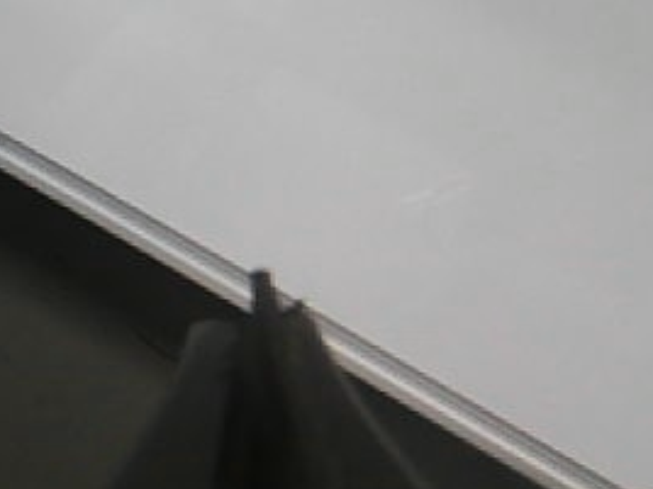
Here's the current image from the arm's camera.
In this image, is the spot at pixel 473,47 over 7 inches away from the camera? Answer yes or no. yes
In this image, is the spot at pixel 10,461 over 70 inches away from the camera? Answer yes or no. no
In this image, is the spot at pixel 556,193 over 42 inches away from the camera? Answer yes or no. no
